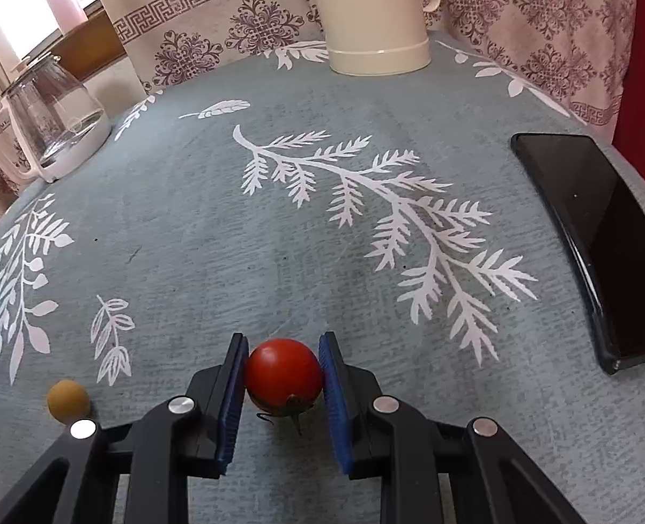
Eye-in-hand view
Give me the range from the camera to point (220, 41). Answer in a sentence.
Relative to the camera, point (220, 41) sits at a depth of 48.4 cm.
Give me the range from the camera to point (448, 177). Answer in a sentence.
Relative to the camera, point (448, 177) sits at a depth of 18.8 cm.
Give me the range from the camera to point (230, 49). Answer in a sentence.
Relative to the camera, point (230, 49) sits at a depth of 49.9 cm.
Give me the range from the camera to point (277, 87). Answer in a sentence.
Relative to the camera, point (277, 87) sits at a depth of 34.1 cm.
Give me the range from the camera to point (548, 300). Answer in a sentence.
Relative to the camera, point (548, 300) sits at a depth of 12.5 cm.
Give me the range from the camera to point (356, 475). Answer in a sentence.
Relative to the camera, point (356, 475) sits at a depth of 6.6 cm.
